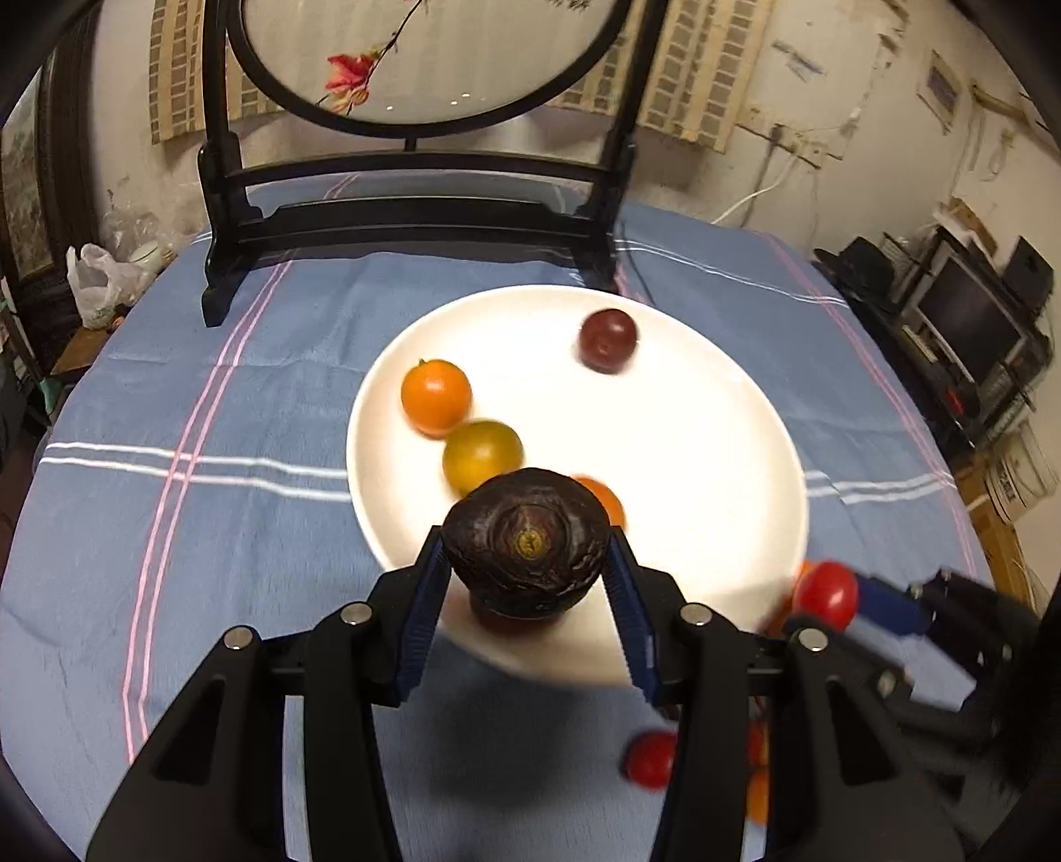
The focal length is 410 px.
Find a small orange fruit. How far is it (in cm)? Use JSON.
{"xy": [436, 390], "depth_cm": 19.8}
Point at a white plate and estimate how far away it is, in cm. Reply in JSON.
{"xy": [690, 444], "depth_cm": 24.6}
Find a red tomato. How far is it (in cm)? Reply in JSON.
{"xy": [827, 591], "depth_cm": 11.1}
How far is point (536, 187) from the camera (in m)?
0.47
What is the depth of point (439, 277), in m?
0.32
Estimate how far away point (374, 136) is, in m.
0.23
